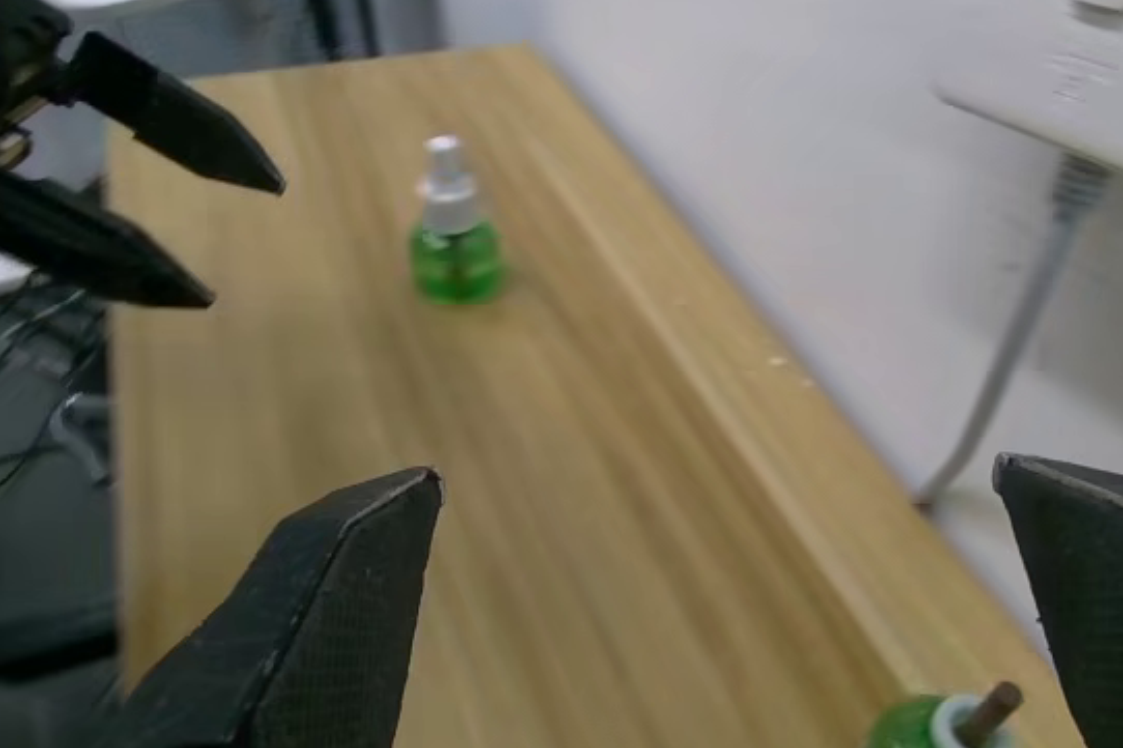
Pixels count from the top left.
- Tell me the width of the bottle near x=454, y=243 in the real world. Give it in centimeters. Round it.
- Close to 3 cm.
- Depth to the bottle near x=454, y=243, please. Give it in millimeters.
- The camera is 376 mm from the bottle near x=454, y=243.
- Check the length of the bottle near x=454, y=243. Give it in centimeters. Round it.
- Approximately 8 cm.
